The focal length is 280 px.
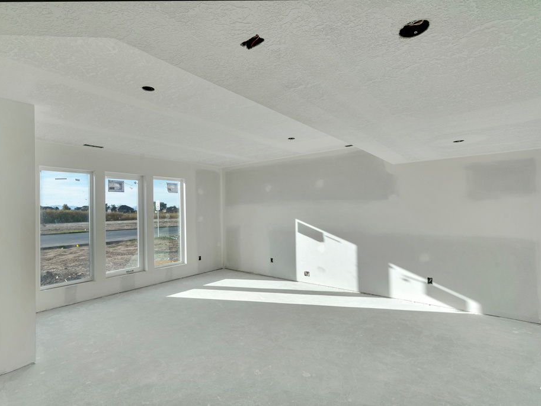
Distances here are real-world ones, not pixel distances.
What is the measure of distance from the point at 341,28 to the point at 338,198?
4287mm

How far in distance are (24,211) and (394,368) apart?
3.79 m

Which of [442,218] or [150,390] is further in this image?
[442,218]

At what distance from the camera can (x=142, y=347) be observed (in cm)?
299

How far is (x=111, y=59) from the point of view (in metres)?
1.91

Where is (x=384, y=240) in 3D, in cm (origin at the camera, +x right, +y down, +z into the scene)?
(189, 63, 478)

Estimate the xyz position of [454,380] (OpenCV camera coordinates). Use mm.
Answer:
(1552, 1495, 2429)

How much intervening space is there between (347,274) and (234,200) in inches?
125

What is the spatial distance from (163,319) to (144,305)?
0.73m

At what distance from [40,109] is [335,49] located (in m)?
3.10

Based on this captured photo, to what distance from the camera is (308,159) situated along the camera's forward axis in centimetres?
571

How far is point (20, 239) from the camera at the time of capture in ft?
8.73

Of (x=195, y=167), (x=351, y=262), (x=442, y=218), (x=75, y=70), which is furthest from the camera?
(x=195, y=167)

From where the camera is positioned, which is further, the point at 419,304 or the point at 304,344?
the point at 419,304

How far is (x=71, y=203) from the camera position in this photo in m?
4.49

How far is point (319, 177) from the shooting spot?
5.56m

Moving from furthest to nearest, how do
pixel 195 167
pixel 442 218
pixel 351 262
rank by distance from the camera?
pixel 195 167 → pixel 351 262 → pixel 442 218

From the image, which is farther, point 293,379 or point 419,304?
point 419,304

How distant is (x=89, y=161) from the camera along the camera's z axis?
4643mm

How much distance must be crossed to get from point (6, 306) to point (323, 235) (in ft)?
14.9

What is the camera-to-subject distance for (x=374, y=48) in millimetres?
1357

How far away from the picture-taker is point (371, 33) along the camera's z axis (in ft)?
4.04

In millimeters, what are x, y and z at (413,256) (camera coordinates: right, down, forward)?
(2233, 837, 4495)
